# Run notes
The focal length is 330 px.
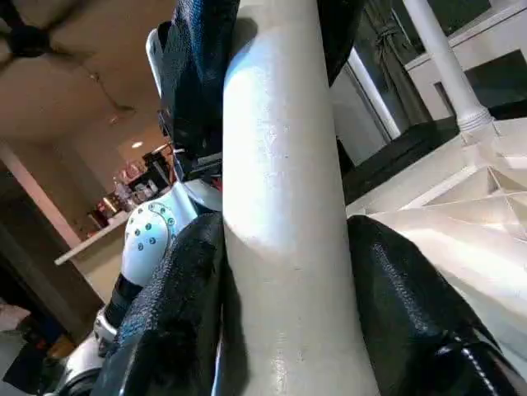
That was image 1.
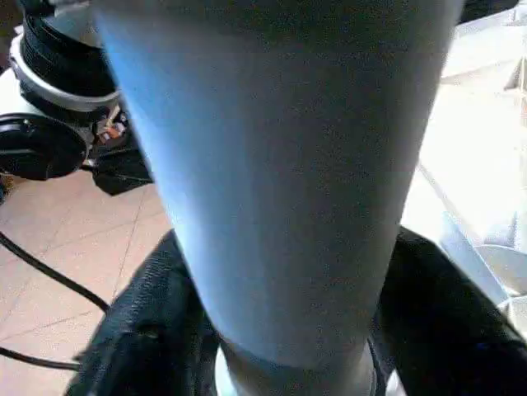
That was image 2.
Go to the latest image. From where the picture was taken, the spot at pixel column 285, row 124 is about 1.5 in away.
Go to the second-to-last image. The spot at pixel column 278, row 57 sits 4.5 in from the camera.
